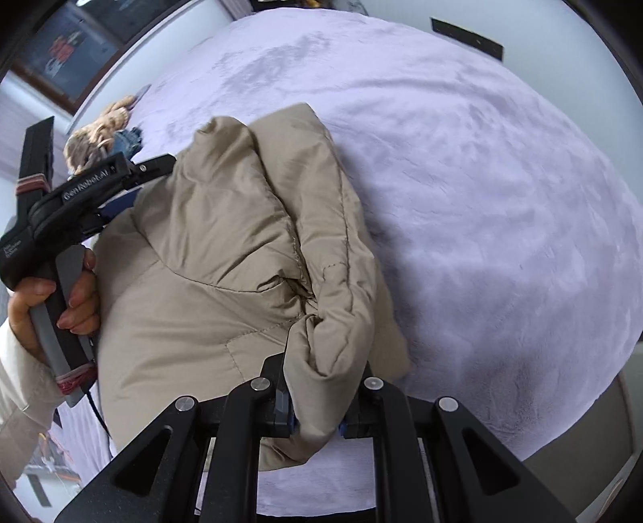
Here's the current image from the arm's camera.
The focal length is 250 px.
sensor-to-pixel [290, 259] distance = 134mm
sensor-to-pixel [426, 420] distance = 60mm
sensor-to-pixel [389, 98] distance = 232mm
sensor-to-pixel [526, 244] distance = 142mm
sensor-to-pixel [349, 416] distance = 67mm
sensor-to-pixel [203, 107] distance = 424mm
distance from camera to pixel [399, 249] = 183mm
spatial distance pixel [426, 420] to pixel [526, 244] = 172mm
